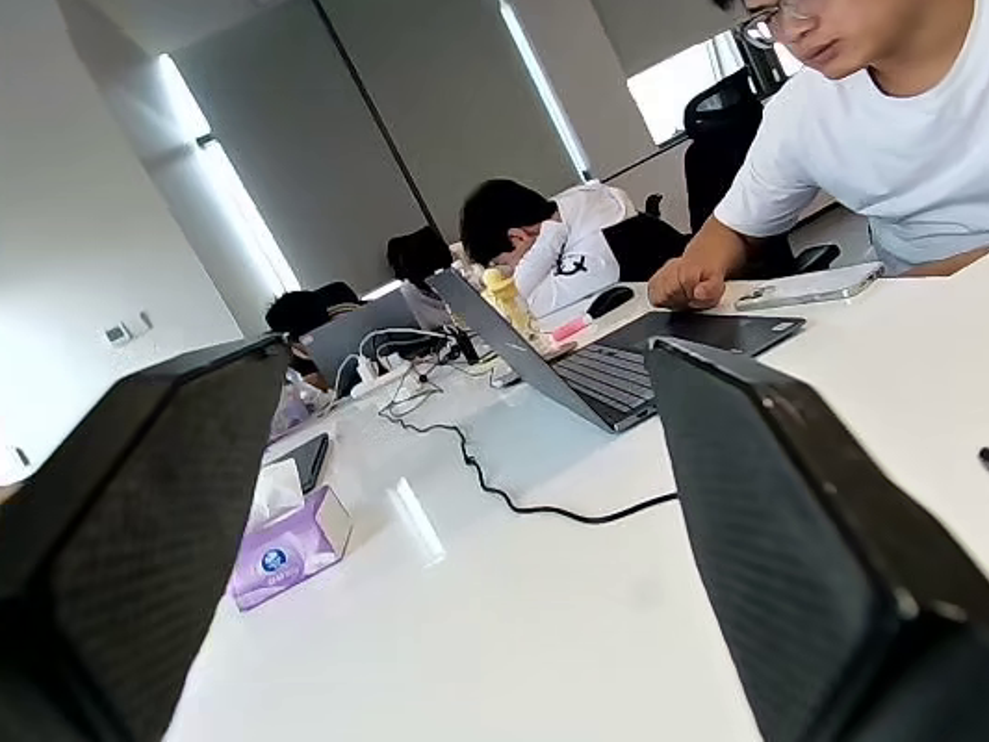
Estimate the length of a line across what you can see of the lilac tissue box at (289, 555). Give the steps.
True size ≈ 7.5 cm
Edges: (268, 523), (305, 578)
Size in pixels = sqrt((305 - 268)^2 + (578 - 523)^2) = 66 px
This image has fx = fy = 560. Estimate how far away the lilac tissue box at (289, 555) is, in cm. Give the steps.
Depth = focal length * true size / size in pixels = 560 * 7.5 / 66 = 63.6 cm
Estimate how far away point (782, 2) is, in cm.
65.4
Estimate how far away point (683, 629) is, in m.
0.32
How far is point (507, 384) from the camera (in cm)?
102.3
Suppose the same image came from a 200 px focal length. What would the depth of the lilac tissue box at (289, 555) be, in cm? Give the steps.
Depth = focal length * true size / size in pixels = 200 * 7.5 / 66 = 22.7 cm
